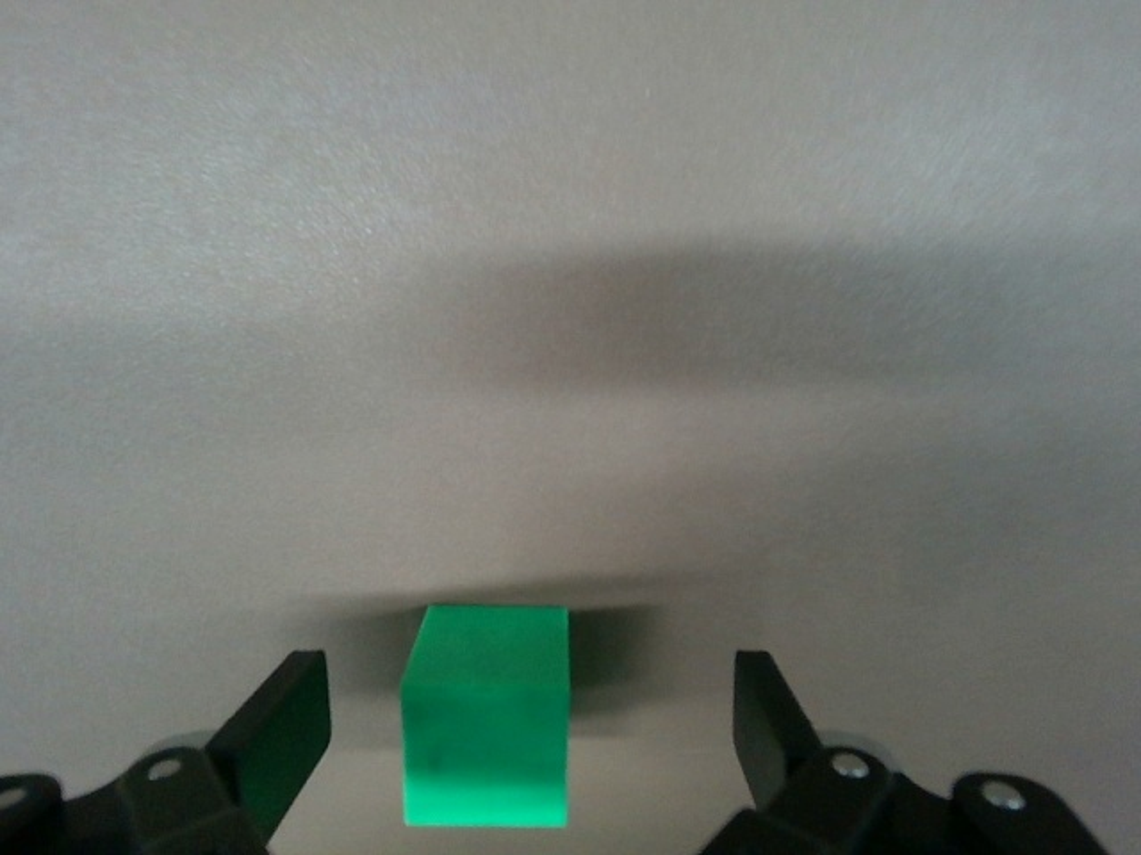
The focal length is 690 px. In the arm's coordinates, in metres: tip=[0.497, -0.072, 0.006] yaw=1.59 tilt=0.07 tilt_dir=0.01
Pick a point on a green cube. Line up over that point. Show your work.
Green cube: at (485, 716)
Where the gripper would land: (532, 696)
Error right in the picture ~ -0.007 m
Error up in the picture ~ 0.013 m, after correcting for the viewing angle (in raw pixels, the point is below the landing spot)
Picture right, in the arm's axes = (cos(yaw), sin(yaw)) = (cos(1.59), sin(1.59)) = (-0.019, 1.000)
Picture up, in the arm's axes = (-sin(yaw), cos(yaw)) = (-1.000, -0.019)
Move = error right * picture right + error up * picture up = -0.007 * (-0.019, 1.000) + 0.013 * (-1.000, -0.019) = (-0.013, -0.007) m
New position = tip + move = (0.497, -0.072) + (-0.013, -0.007) = (0.484, -0.079) m
Distance to move = sqrt((-0.013)**2 + (-0.007)**2) = 0.015 m
Lined up already (within 0.02 m)? 0.015 < 0.02, so yes
